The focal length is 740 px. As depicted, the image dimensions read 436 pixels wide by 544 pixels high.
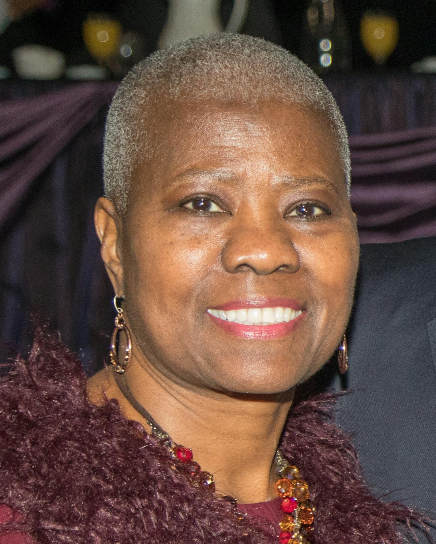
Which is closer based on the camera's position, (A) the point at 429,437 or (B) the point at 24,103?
(A) the point at 429,437

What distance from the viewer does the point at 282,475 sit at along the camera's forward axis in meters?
1.54

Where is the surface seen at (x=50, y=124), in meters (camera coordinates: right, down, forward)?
(-0.53, -0.47, 2.37)

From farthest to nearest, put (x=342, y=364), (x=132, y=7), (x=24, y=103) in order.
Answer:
1. (x=132, y=7)
2. (x=24, y=103)
3. (x=342, y=364)

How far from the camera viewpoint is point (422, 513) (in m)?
1.60

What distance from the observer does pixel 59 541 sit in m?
1.13

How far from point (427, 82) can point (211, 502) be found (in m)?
1.75

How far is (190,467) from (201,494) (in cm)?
6

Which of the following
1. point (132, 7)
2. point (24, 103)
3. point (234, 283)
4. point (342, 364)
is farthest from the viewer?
point (132, 7)

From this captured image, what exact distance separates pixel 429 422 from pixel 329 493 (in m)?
0.33

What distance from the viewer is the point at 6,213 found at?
236cm

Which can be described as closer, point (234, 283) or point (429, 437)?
point (234, 283)

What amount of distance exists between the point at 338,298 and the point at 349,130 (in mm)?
1284

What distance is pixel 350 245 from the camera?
1378mm

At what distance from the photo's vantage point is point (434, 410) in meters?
1.71

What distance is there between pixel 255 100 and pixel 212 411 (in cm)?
57

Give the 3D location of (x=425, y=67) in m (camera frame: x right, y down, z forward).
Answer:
(0.83, -0.82, 2.98)

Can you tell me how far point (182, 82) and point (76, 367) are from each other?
55 cm

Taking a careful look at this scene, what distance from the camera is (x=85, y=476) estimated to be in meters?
1.20

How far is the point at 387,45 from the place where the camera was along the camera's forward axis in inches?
120

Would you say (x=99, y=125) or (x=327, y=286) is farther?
(x=99, y=125)

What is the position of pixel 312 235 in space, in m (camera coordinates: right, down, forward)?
(0.17, -0.06, 1.32)

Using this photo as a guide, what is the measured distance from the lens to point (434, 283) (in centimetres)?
187
